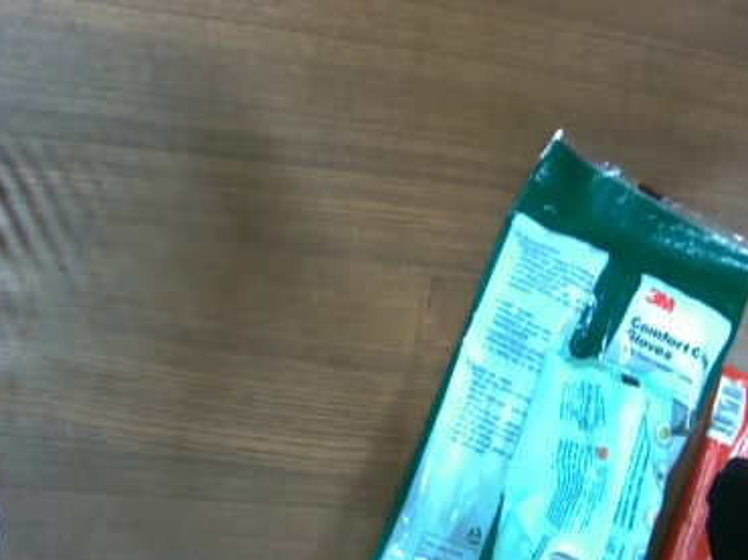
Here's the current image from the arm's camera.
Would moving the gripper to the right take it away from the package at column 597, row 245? no
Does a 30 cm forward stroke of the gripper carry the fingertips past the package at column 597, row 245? yes
